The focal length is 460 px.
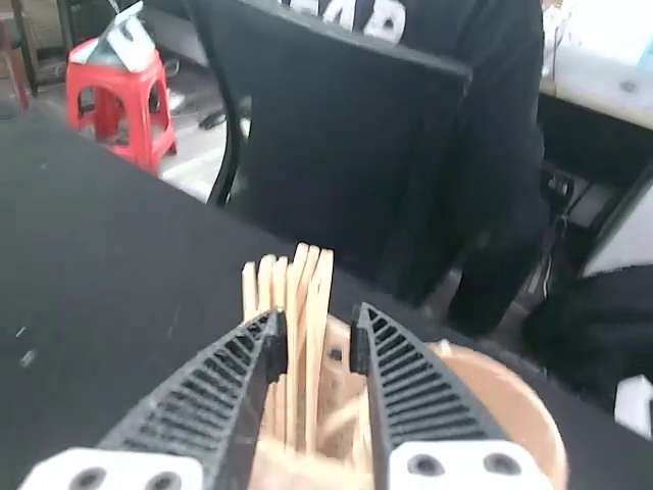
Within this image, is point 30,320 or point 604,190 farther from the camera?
point 604,190

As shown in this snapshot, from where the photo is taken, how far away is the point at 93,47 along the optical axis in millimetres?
1463

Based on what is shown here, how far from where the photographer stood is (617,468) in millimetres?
367

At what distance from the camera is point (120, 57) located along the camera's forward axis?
1.432m

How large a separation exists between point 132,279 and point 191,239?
0.245 ft

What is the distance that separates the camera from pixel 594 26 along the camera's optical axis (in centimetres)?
150.7

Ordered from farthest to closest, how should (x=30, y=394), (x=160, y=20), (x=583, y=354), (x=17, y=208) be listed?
(x=160, y=20)
(x=583, y=354)
(x=17, y=208)
(x=30, y=394)

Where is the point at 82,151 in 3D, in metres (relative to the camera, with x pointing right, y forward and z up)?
(-0.310, 0.562, 0.114)

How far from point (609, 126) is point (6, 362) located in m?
1.493

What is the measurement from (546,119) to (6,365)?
1.430 metres

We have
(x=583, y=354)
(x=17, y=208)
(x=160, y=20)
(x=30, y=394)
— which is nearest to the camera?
(x=30, y=394)

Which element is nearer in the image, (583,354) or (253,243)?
(253,243)

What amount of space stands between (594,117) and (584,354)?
67.6 centimetres

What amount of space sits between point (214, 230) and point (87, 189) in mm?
153

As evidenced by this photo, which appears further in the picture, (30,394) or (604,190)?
(604,190)

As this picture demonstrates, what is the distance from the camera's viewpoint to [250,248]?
48.5 centimetres

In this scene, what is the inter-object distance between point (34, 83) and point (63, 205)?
5.542 feet

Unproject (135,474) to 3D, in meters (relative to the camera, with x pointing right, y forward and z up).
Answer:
(-0.031, 0.070, -0.035)

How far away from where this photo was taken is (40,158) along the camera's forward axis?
535 millimetres

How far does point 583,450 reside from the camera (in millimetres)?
373

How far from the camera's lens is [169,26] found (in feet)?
6.203

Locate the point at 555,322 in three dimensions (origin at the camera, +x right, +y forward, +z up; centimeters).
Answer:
(59.6, 126.0, -20.9)

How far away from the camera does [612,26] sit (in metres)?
1.489
